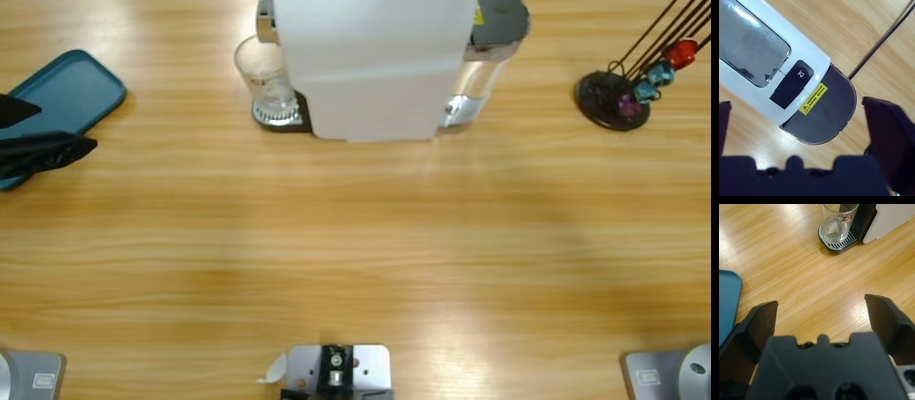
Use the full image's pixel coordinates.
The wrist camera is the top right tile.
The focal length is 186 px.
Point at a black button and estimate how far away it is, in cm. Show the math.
Pixel: (794, 84)
Edges: (776, 103), (808, 66)
Apparent size = sqrt((808 - 776)^2 + (103 - 66)^2) = 49 px
Physical size: about 4.8 cm
Depth = focal length * physical size / apparent size = 186 * 4.8 / 49 = 18.2 cm
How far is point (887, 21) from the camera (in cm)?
39.8
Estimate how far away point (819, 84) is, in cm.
23.5
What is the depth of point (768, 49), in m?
0.173
